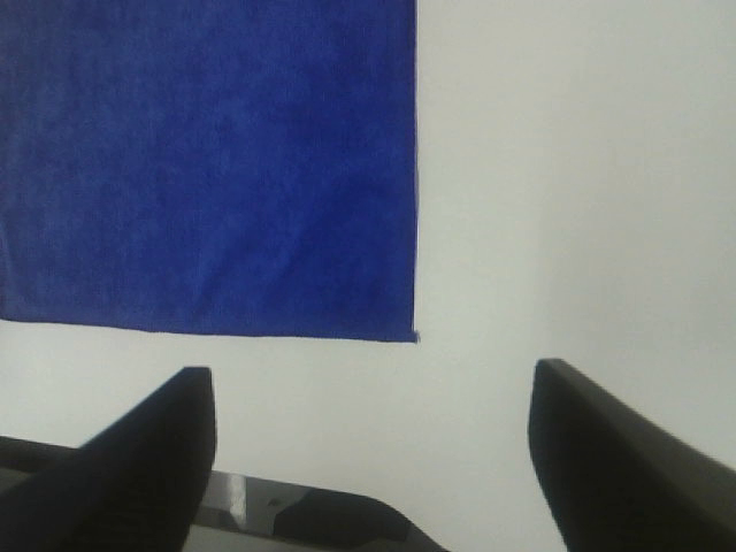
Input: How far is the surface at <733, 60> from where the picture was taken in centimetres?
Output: approx. 23.6 centimeters
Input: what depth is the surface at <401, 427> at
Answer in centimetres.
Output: approx. 29.9 centimeters
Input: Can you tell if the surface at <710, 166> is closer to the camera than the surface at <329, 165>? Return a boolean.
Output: true
